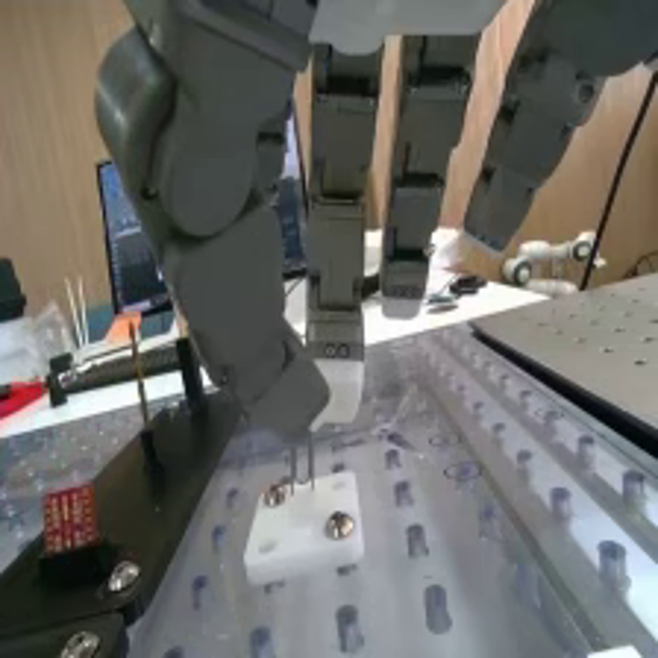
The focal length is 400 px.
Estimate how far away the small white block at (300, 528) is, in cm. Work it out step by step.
Real size ≈ 3.9 cm
Edge pixels: (248, 540), (360, 515)
Apparent size = √((360 - 248)² + (540 - 515)²) = 115 px
Distance from the camera = focal length · real size / apparent size = 400 · 3.9 / 115 = 13.6 cm
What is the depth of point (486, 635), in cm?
9.7
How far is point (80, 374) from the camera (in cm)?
94.4
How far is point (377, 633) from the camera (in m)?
0.10
